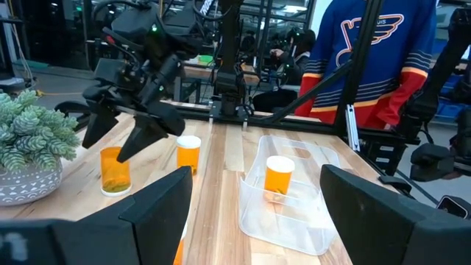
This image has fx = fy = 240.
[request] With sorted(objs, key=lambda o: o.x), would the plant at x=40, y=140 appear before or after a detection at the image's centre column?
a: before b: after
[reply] a
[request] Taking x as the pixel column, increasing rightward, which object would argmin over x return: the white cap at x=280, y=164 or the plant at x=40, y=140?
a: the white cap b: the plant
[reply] b
